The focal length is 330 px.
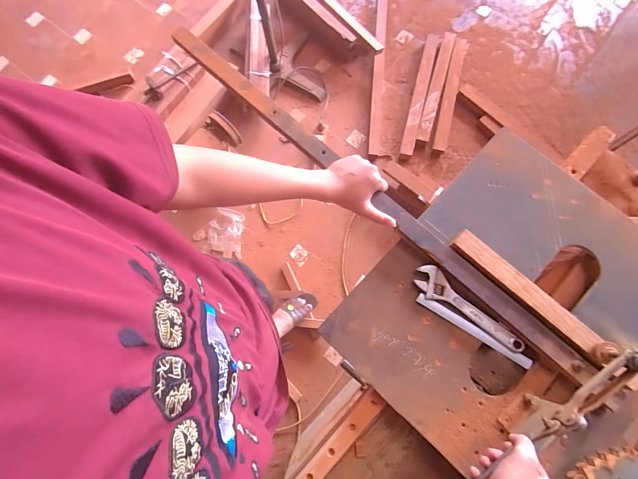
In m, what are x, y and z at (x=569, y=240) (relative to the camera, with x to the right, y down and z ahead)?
(0.428, 0.003, 0.566)

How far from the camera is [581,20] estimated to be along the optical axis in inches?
69.69

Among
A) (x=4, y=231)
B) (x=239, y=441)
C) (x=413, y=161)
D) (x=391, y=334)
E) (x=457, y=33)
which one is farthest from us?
(x=457, y=33)

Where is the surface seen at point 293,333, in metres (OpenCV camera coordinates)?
(-0.102, 0.382, 1.343)

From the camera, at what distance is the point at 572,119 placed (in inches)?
61.41

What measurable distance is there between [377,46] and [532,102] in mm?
796

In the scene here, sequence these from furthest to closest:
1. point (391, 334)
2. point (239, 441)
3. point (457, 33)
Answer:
point (457, 33)
point (391, 334)
point (239, 441)

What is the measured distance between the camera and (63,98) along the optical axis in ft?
0.85

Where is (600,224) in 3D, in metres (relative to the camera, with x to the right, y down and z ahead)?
(0.487, -0.027, 0.571)

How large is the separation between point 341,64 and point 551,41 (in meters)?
1.12

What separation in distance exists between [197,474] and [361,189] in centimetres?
42.9

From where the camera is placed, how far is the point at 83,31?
179.4cm

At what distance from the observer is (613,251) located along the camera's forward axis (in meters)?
0.56

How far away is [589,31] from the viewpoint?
69.13 inches

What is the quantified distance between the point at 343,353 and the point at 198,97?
1.39 meters

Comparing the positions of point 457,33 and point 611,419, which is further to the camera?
point 457,33

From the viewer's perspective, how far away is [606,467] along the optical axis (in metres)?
0.46

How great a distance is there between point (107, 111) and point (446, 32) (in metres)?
1.88

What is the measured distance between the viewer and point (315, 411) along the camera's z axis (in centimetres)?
127.5

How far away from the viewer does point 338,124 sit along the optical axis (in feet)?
5.17

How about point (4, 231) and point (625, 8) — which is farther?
point (625, 8)

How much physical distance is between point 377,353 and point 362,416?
0.11 metres

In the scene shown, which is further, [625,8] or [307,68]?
[625,8]
